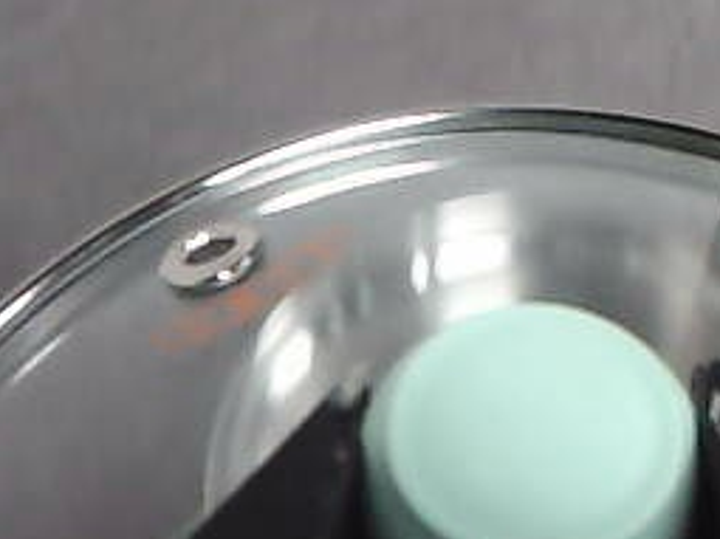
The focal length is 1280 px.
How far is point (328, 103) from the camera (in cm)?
56.6
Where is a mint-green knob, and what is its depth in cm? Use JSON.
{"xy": [532, 433], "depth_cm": 10.9}
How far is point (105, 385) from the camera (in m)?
0.168
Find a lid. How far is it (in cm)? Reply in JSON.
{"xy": [151, 368], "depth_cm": 17.0}
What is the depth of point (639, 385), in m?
0.113
